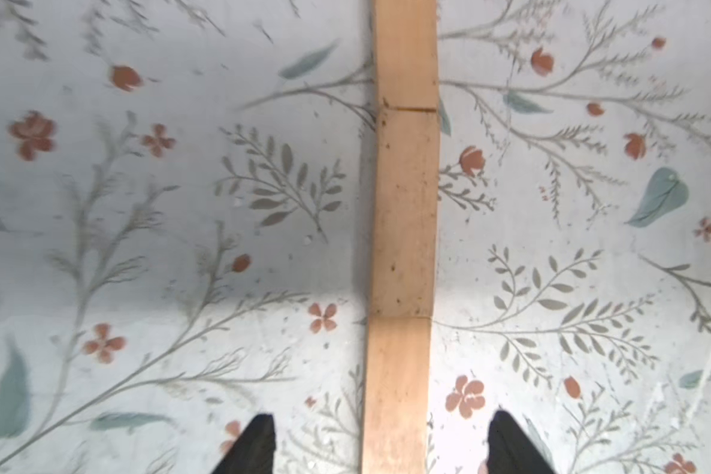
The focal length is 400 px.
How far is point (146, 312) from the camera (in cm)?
15.5
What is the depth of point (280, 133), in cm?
16.3
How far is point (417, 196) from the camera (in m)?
0.155
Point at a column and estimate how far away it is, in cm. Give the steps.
Pixel: (401, 220)
Edge pixels: (373, 220), (437, 221)
Size in pixels = √((437 - 373)² + (221 - 220)²) = 64 px
True size ≈ 2.5 cm
Distance = focal length × true size / size in pixels = 400 × 2.5 / 64 = 15.6 cm
